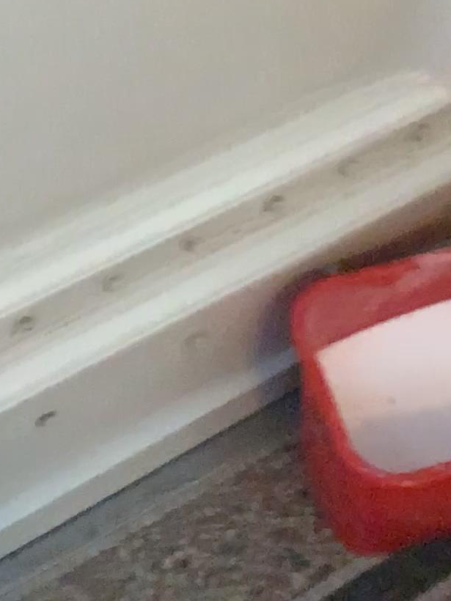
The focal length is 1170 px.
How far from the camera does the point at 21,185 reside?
0.90 metres

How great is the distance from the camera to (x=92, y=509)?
134 centimetres

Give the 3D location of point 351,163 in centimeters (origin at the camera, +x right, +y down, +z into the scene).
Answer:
(12, -13, 113)

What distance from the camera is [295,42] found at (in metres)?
0.95

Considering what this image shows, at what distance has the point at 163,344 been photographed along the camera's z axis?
47.0 inches

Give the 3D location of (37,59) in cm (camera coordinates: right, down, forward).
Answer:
(-13, -17, 80)

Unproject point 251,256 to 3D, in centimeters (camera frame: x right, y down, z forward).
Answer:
(3, -4, 113)

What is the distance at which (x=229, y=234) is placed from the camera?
1113mm

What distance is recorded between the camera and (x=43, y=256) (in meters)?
0.97

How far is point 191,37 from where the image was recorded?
87cm

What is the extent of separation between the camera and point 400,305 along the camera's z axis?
125 cm

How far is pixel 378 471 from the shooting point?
3.71ft
